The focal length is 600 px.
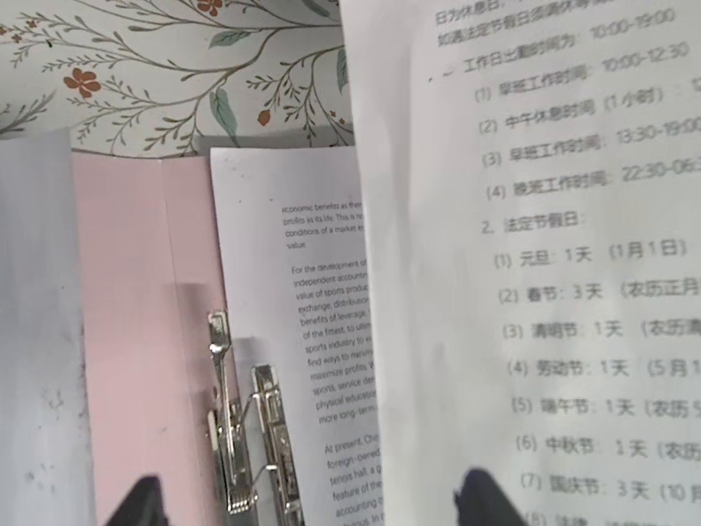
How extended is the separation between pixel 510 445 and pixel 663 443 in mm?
35

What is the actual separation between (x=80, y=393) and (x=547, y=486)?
0.520 ft

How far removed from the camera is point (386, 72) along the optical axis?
17.5 cm

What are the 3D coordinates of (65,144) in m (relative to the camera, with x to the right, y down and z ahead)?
(-0.120, -0.047, 0.238)

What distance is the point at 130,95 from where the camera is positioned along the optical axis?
0.266 meters

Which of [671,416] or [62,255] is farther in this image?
[62,255]

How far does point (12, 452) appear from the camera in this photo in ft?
0.665

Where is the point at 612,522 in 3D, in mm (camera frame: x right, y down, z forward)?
(61, 55, 155)

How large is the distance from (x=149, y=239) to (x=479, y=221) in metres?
0.147

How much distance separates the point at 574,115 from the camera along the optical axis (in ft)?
0.525

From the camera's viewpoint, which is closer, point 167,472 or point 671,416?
point 671,416

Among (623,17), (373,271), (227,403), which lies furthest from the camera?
(227,403)

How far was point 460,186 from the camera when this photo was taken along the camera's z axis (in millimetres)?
172

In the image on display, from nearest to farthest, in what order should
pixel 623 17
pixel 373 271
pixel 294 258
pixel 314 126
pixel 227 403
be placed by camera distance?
pixel 623 17
pixel 373 271
pixel 227 403
pixel 294 258
pixel 314 126

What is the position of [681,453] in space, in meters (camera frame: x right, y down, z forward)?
(0.076, 0.040, 0.152)

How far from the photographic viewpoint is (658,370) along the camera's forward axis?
0.153 meters

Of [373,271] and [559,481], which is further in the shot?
[373,271]

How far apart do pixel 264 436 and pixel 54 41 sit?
18.6 cm

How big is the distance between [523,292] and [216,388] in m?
0.137

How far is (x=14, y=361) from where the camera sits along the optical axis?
21.0 cm

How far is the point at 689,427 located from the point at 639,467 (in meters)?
0.014

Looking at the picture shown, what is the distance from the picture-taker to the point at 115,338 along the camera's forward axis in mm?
233

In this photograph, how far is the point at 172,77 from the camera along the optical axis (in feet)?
0.926
